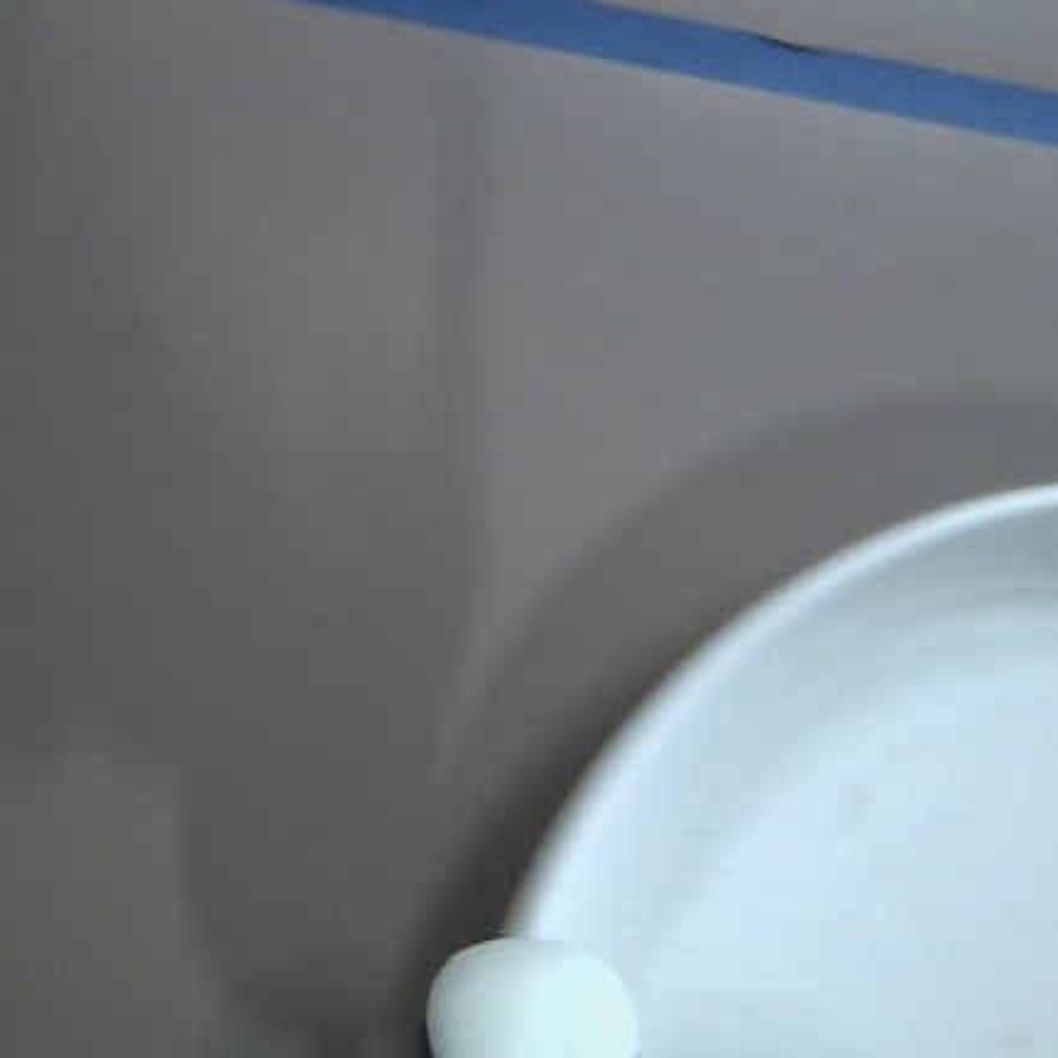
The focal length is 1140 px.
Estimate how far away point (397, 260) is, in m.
0.197
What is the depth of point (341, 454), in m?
0.196
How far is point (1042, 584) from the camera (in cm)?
19.9
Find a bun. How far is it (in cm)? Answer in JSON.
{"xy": [530, 1007], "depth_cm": 14.8}
